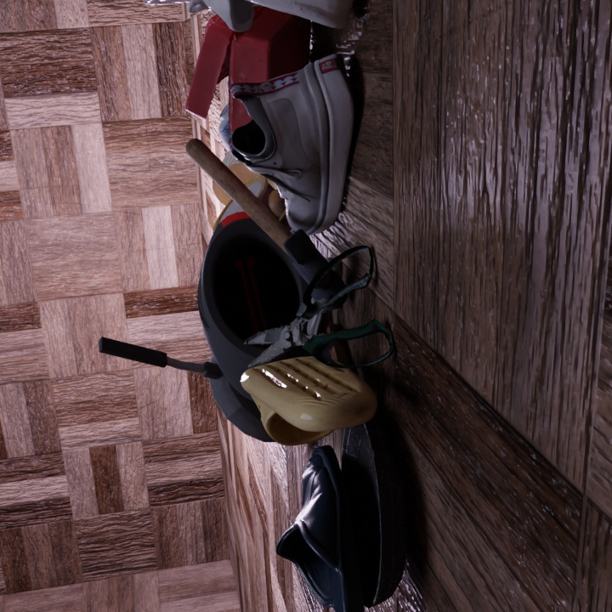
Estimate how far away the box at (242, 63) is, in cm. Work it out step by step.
Edges: (265, 7), (231, 131)
Real size parallel to the image plane ≈ 15.2 cm
Size in pixels = √((265 - 231)² + (131 - 7)²) = 129 px
Focal length ≈ 780 px
Distance = focal length · real size / size in pixels = 780 · 15.2 / 129 = 91.9 cm
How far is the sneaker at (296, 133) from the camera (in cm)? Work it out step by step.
Edges: (310, 62), (309, 234)
Real size parallel to the image plane ≈ 19.5 cm
Size in pixels = √((310 - 309)² + (234 - 62)²) = 172 px
Distance = focal length · real size / size in pixels = 780 · 19.5 / 172 = 88.4 cm
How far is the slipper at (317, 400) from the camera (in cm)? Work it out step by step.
Edges: (250, 397), (376, 397)
Real size parallel to the image plane ≈ 13.2 cm
Size in pixels = 376 - 250 = 126 px
Distance = focal length · real size / size in pixels = 780 · 13.2 / 126 = 81.7 cm
